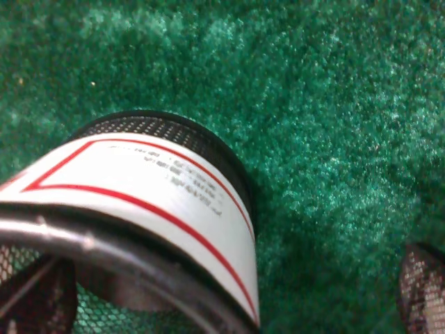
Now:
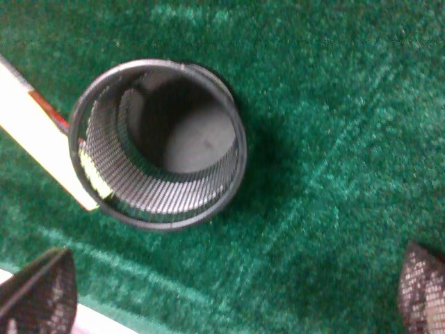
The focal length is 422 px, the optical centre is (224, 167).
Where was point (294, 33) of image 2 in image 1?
[365, 63]
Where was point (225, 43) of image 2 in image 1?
[228, 82]
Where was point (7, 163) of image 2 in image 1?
out of view
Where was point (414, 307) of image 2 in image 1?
on the gripper
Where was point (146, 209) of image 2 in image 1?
out of view
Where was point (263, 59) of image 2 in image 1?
[302, 112]
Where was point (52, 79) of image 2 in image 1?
out of view
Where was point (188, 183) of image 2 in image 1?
out of view
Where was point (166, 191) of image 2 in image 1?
out of view
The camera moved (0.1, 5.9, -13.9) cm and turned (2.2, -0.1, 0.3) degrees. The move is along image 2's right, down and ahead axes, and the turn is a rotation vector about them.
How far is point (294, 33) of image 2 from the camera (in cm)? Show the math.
In image 1: (365, 63)
Lens distortion: small
Corrected for the turn = (365, 63) rotated by (-2.2, 0.1, -0.3) degrees = (364, 79)
Disparity in x = 364 − 294 = 70 px
Pixels from centre = 364 − 224 = 140 px
Depth = (focal length × move right − pixels from centre × move ahead) / disparity = (422 × 0.1 − 140 × (-13.9)) / 70 = (42.2 − (-1946)) / 70 = 1988.2 / 70 = 28.4 cm
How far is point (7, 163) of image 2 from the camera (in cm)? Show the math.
In image 1: out of view, so can't triangulate
Depth ≈ 31.6 cm
